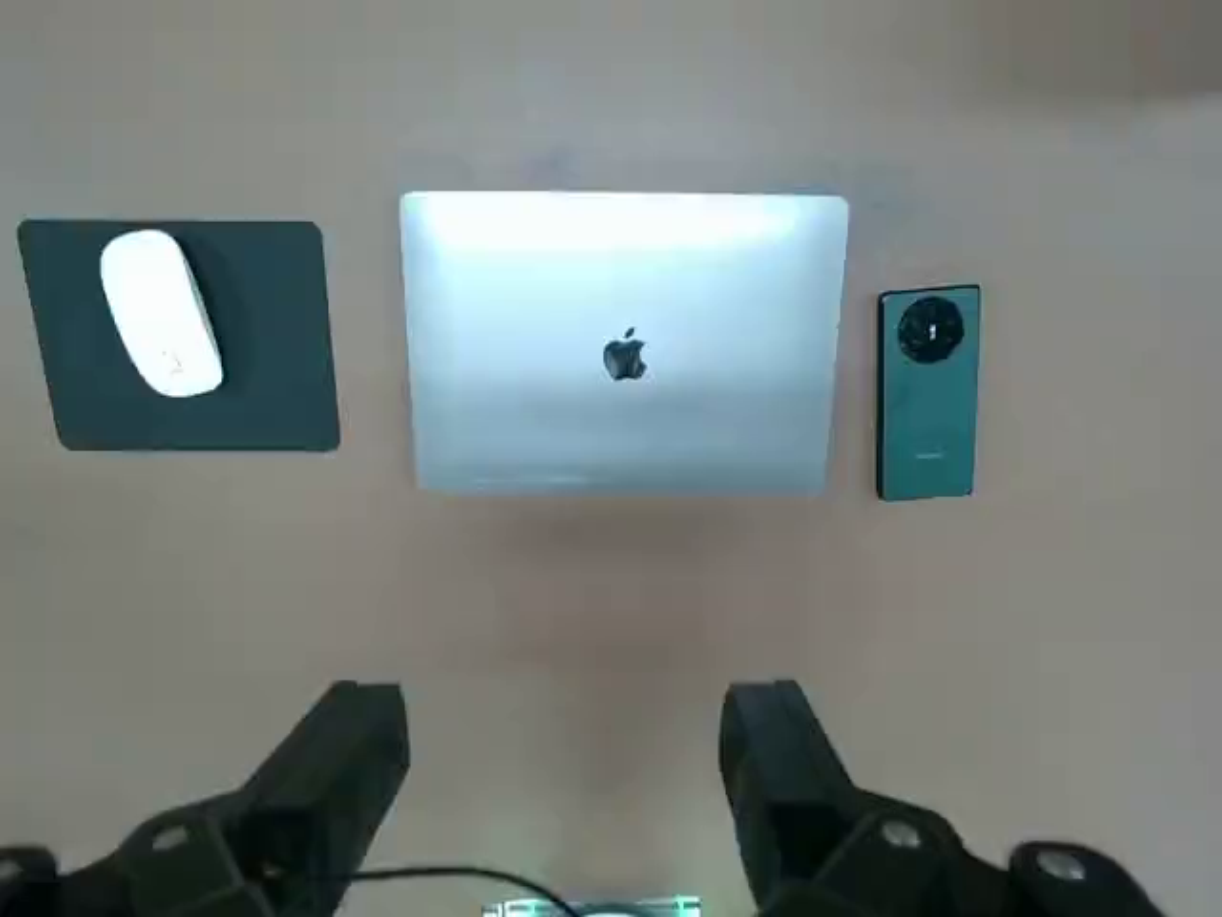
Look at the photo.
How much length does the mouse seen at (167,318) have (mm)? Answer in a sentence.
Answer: Lengthwise, the mouse seen at (167,318) comes in at around 113 mm.
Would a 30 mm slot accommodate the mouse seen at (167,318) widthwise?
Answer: no
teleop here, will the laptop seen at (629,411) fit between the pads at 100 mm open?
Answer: no
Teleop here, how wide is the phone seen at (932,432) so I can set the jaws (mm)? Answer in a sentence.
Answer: To grasp the phone seen at (932,432), the gripper must open about 75 mm.
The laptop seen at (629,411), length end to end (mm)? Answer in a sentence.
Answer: In the real world, the longest dimension of the laptop seen at (629,411) is about 307 mm.
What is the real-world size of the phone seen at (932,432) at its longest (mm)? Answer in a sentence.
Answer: Measured along its longest side, the phone seen at (932,432) is about 156 mm.
